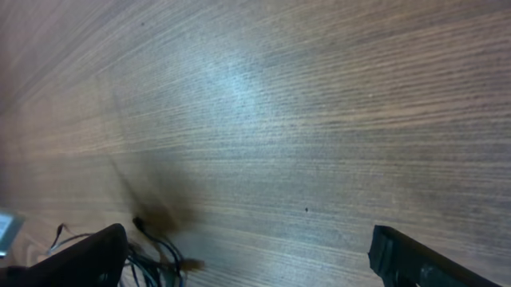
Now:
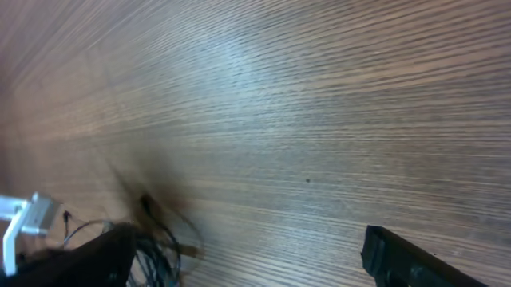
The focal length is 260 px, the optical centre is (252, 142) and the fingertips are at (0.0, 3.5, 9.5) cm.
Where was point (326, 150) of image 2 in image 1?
[323, 182]
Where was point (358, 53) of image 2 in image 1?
[353, 94]
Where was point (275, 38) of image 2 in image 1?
[277, 76]
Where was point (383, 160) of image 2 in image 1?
[377, 194]
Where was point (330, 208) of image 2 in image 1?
[328, 237]
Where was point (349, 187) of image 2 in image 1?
[345, 218]
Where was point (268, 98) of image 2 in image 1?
[270, 130]
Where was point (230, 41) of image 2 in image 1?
[235, 76]
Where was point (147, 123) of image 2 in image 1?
[151, 147]
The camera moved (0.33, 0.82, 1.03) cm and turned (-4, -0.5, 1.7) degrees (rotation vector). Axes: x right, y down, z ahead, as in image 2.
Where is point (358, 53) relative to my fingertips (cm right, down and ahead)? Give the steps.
In image 1: (353, 94)
Lens distortion: small
With the camera's turn undone = (353, 94) rotated by (4, 0.5, -1.7) degrees = (355, 72)
Disparity in y = 72 − 53 = 19 px
Pixels from centre = 72 − 142 = -70 px
Depth = (focal length × move down − pixels from centre × move ahead) / disparity = (260 × 0.82 − (-70) × 1.03) / 19 = (213.2 − (-72.1)) / 19 = 285.3 / 19 = 15.0 cm
Right of the camera = (x − centre x) × depth / focal length = (358 − 252) × 15.0 / 260 = 6.1 cm
Down from the camera = (y − centre y) × depth / focal length = (53 − 142) × 15.0 / 260 = -5.1 cm
From the fingertips = (right, down, depth) − fingertips = (6.1, -5.1, 15.0) − (0.0, 3.5, 9.5) = (6.1, -8.6, 5.5) cm
Would the fingertips close on that exact spot? no
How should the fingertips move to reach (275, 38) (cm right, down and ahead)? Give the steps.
In image 1: (277, 76)
Lens distortion: small
With the camera's turn undone = (277, 76) rotated by (4, 0.5, -1.7) degrees = (278, 55)
Disparity in y = 55 − 38 = 17 px
Pixels from centre = 55 − 142 = -87 px
Depth = (focal length × move down − pixels from centre × move ahead) / disparity = (260 × 0.82 − (-87) × 1.03) / 17 = (213.2 − (-89.61)) / 17 = 302.81 / 17 = 17.8 cm
Right of the camera = (x − centre x) × depth / focal length = (275 − 252) × 17.8 / 260 = 1.6 cm
Down from the camera = (y − centre y) × depth / focal length = (38 − 142) × 17.8 / 260 = -7.1 cm
From the fingertips = (right, down, depth) − fingertips = (1.6, -7.1, 17.8) − (0.0, 3.5, 9.5) = (1.6, -10.6, 8.3) cm
Would the fingertips close on that exact spot? no
